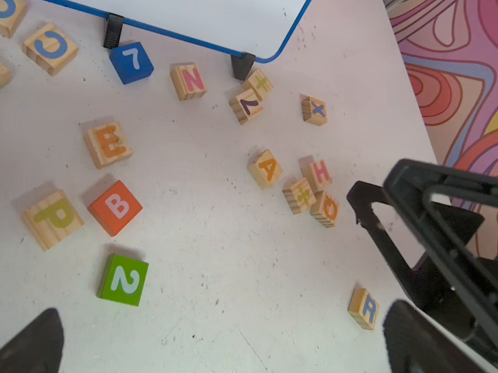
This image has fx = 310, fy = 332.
[INFO] the block at 265,169 along-axis offset from fingertips: 23 cm.
[INFO] left/right shift for the block at 265,169: Right 6 cm.
